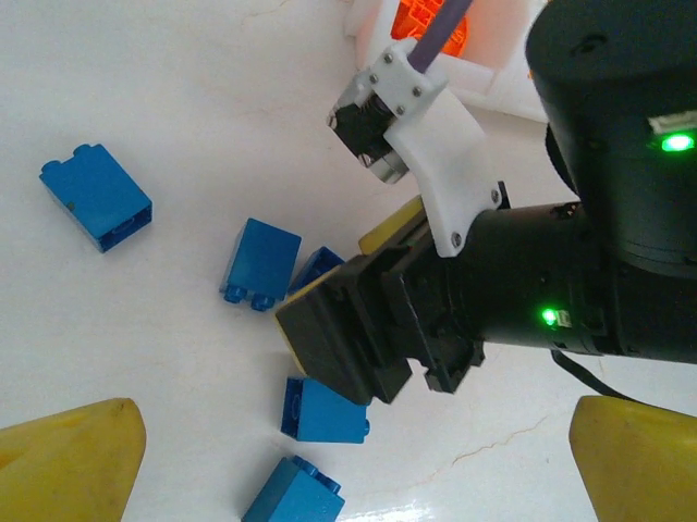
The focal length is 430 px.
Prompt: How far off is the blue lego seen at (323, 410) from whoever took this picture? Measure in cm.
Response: Roughly 22.6 centimetres

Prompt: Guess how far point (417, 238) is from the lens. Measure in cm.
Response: Roughly 16.7 centimetres

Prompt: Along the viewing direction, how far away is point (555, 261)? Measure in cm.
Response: Roughly 13.7 centimetres

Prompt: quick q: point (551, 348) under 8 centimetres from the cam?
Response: Nope

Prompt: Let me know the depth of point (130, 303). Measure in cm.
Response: Roughly 22.7 centimetres

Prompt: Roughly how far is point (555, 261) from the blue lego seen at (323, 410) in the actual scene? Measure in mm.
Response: Roughly 144 millimetres

